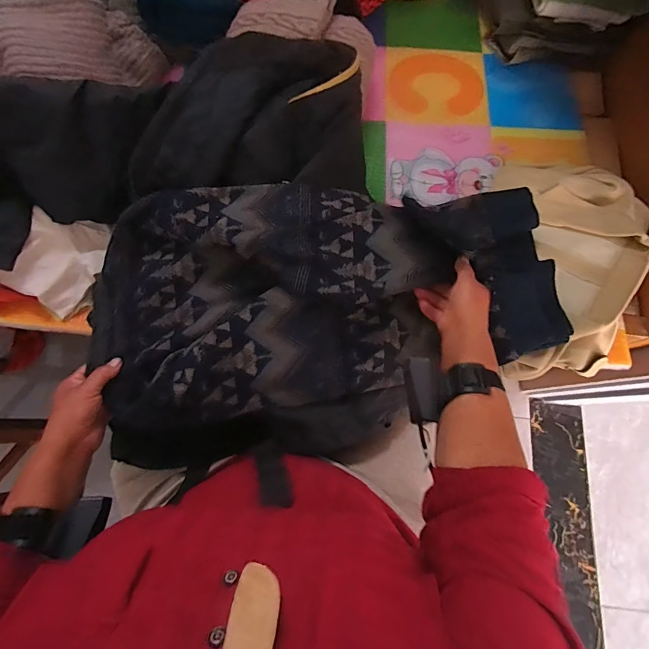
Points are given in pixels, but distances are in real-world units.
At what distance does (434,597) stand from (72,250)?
2.070 ft

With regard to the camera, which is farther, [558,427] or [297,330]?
[558,427]

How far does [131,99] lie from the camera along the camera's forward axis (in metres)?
0.567

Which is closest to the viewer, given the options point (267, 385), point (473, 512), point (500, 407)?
point (473, 512)

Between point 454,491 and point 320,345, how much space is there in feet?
0.798

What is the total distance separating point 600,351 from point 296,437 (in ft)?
1.505

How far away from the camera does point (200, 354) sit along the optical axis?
1.578 ft

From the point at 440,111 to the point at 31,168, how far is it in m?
0.698

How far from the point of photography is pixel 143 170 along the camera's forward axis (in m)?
0.550

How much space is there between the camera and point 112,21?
2.111 ft

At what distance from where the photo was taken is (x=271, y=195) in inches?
21.07

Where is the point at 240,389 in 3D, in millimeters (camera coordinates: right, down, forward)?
(-106, 79, 497)

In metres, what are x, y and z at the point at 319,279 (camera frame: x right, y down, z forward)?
(-0.006, -0.064, 0.511)

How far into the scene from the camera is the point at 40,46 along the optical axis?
21.21 inches

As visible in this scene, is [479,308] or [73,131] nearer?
[479,308]

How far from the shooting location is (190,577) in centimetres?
27.8

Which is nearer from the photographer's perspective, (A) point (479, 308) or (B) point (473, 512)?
(B) point (473, 512)

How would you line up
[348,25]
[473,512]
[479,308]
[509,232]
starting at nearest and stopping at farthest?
[473,512], [479,308], [509,232], [348,25]

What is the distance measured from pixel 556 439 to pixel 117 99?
126.6 cm

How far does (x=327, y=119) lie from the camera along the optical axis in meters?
0.542

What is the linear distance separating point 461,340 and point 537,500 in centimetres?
17.7

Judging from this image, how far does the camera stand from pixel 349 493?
0.436m

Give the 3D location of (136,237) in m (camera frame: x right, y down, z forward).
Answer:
(-0.261, -0.125, 0.527)
